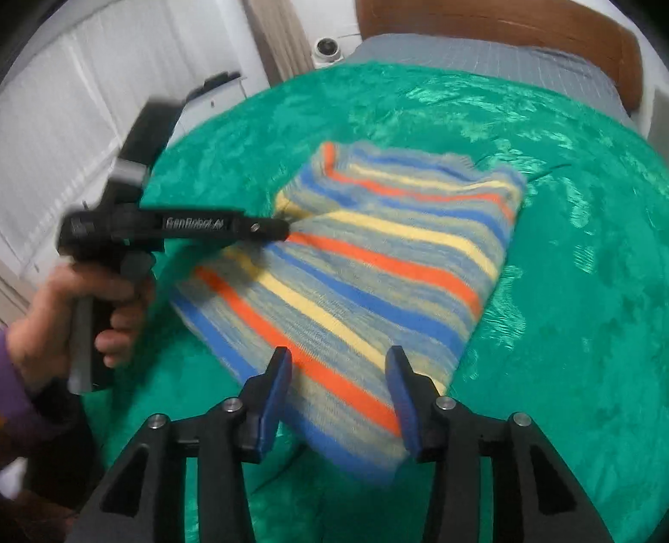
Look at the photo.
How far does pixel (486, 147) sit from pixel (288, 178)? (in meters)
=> That's roughly 0.237 m.
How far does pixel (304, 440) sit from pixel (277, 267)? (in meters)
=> That's roughly 0.111 m.
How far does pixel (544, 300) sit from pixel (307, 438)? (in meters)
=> That's roughly 0.154 m.
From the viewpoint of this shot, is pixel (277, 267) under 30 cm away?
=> Yes
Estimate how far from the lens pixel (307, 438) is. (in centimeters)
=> Around 10.5 cm.
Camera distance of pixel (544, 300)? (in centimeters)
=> 12.3 cm or so.
